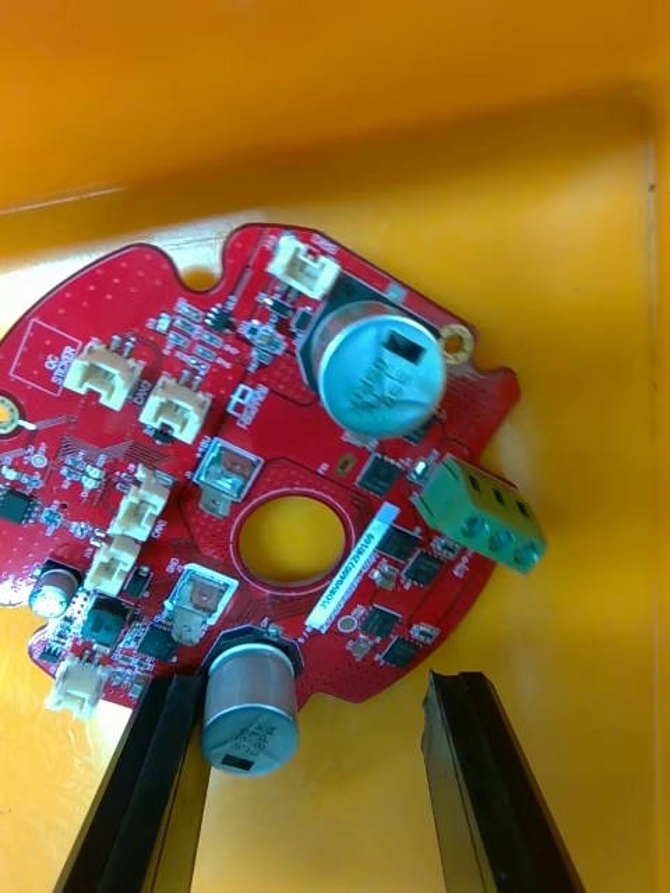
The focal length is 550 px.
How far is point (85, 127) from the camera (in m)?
0.082
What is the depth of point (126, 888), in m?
0.063
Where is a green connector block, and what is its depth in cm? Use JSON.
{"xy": [464, 504], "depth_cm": 8.4}
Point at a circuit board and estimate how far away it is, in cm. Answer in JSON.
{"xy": [66, 472], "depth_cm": 8.5}
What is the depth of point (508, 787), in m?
0.075
